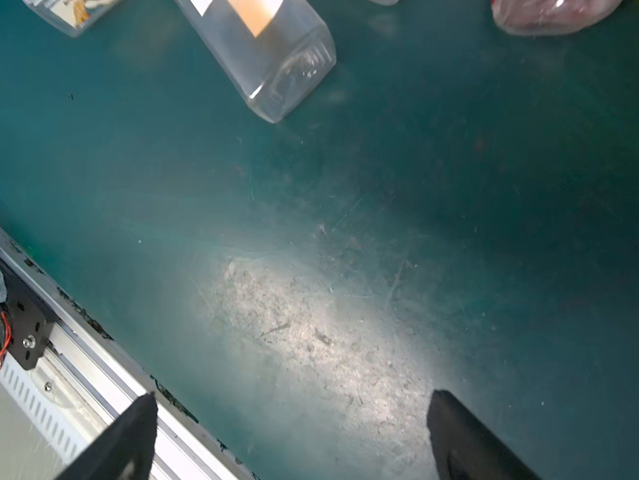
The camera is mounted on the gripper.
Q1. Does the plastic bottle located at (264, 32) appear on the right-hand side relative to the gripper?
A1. No

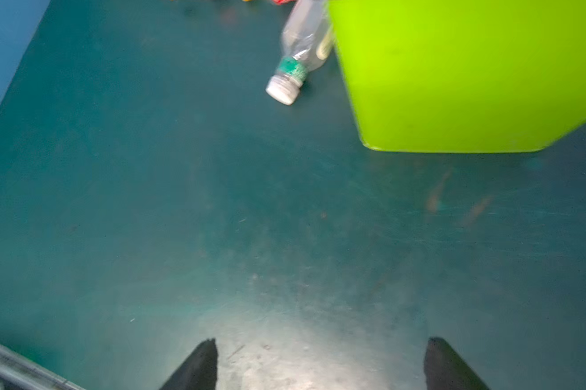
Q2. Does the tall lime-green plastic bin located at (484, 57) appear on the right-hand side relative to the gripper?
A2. Yes

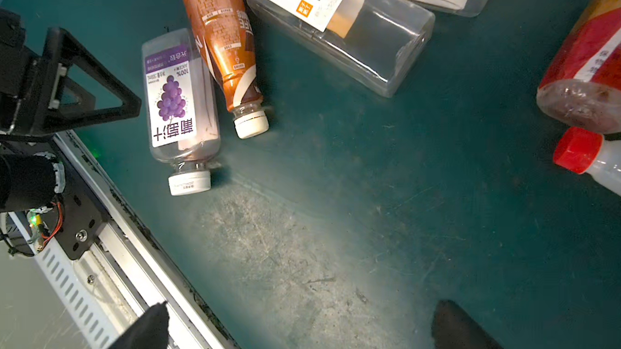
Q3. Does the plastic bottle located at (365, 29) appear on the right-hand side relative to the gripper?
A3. Yes

